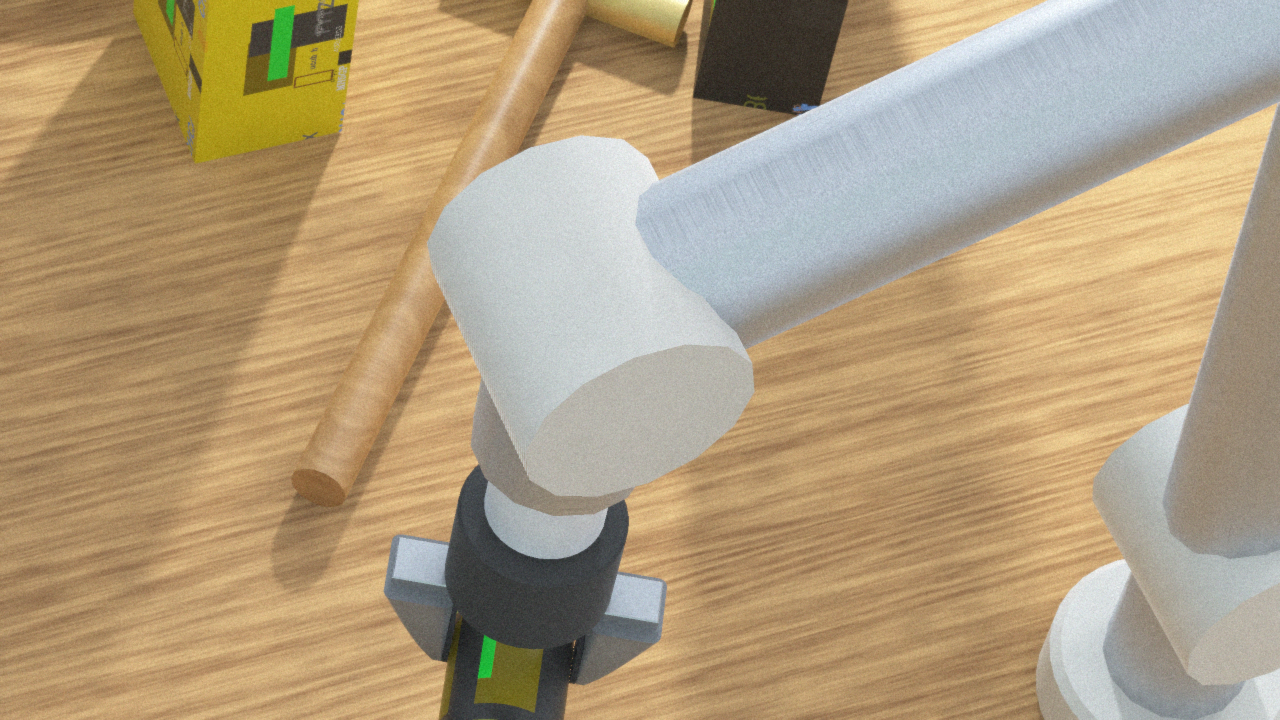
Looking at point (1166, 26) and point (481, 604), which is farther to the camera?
point (481, 604)

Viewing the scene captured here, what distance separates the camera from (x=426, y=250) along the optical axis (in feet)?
6.12

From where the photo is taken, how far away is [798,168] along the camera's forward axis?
1.36 meters

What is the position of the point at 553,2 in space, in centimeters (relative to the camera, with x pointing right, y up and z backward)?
(-4.0, 16.3, -195.8)

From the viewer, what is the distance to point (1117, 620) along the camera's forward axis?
1.76 m

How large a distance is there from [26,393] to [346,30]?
0.21 metres

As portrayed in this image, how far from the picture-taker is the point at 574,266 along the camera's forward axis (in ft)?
4.43

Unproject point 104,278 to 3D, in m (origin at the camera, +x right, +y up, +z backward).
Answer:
(-0.233, 0.035, -1.865)

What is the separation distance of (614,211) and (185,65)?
22.00 inches

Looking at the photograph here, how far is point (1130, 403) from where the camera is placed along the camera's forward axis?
1903 mm

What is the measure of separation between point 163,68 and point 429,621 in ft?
1.59

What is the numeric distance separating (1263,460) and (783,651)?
27.5 cm

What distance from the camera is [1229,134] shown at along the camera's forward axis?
2.00 meters

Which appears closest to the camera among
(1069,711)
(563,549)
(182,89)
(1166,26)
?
(1166,26)

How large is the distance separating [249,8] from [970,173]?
55.1 centimetres

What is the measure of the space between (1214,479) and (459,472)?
35.7cm

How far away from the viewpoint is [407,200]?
6.276 ft

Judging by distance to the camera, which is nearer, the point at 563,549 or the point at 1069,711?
the point at 563,549

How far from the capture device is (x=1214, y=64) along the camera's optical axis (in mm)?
1363

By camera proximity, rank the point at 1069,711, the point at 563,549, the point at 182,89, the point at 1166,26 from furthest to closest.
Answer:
the point at 182,89, the point at 1069,711, the point at 563,549, the point at 1166,26

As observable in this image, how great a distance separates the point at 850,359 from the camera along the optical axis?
74.65 inches

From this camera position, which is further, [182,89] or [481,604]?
[182,89]

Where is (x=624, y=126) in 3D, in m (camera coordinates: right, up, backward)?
(-0.007, 0.107, -1.955)
